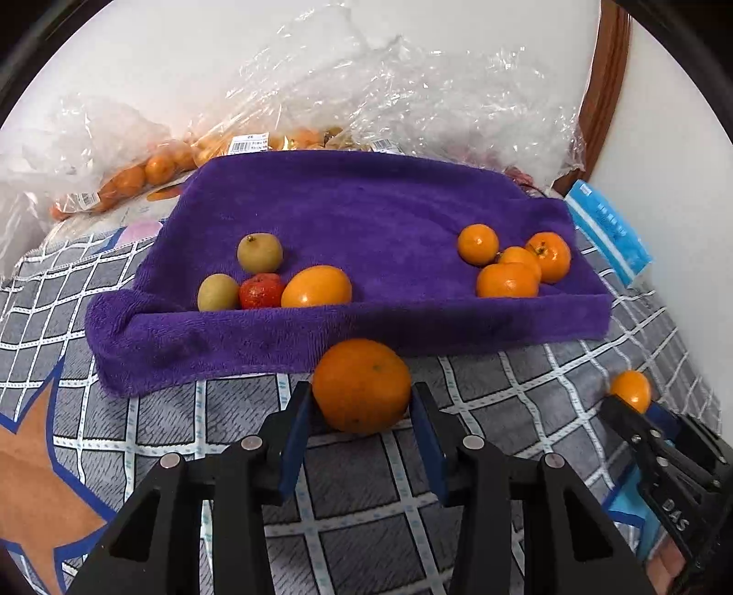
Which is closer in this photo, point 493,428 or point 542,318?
point 493,428

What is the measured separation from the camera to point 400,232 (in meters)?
0.215

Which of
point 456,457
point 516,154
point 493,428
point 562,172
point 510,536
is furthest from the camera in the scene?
point 562,172

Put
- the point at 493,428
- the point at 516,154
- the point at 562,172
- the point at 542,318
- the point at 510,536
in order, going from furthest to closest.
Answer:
the point at 562,172 > the point at 516,154 > the point at 542,318 > the point at 493,428 > the point at 510,536

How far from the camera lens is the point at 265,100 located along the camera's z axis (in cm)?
24.2

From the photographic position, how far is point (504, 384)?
0.144m

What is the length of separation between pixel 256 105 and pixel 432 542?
407mm

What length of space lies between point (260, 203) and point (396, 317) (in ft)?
0.555

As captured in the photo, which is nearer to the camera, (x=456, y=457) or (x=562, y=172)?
(x=456, y=457)

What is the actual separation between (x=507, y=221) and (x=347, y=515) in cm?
28.3

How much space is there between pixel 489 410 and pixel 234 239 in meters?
0.196

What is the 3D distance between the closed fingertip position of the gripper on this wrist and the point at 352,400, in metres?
0.031

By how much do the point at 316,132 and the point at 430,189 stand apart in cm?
15.6

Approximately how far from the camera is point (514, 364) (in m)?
0.153

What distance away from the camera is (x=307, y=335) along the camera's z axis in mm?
115

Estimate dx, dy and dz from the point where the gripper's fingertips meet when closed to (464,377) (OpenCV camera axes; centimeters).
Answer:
(5.6, -0.2, 1.3)

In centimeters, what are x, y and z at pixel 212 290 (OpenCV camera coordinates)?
(-7.6, -1.4, 12.8)

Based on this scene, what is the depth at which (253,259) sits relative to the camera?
14.9cm

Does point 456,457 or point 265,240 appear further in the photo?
point 265,240

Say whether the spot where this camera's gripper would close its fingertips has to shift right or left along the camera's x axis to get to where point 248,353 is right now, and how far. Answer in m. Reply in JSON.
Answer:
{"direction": "left", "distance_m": 0.050}

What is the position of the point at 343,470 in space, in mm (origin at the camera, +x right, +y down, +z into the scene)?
(-8, 64, 106)

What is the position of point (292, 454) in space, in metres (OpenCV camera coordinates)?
(-0.021, 0.042, 0.077)

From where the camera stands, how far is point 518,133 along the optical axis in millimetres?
248

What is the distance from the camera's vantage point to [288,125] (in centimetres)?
26.7

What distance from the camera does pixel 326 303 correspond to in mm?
126

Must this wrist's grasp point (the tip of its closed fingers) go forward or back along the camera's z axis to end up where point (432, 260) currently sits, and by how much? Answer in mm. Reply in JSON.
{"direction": "forward", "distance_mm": 67}

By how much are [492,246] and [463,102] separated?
0.646 feet
